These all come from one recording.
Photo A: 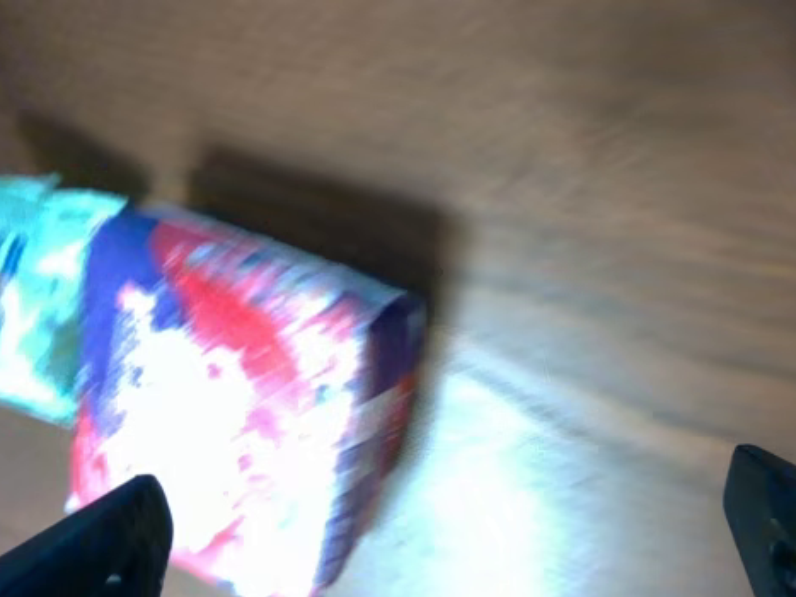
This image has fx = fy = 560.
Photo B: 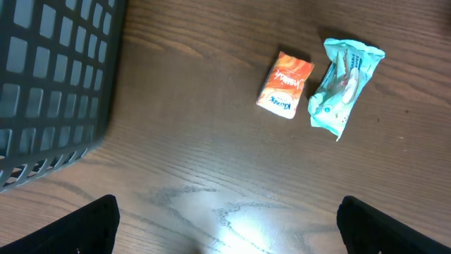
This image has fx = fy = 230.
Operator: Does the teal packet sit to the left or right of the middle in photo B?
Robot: Right.
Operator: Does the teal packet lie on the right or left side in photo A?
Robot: Left.
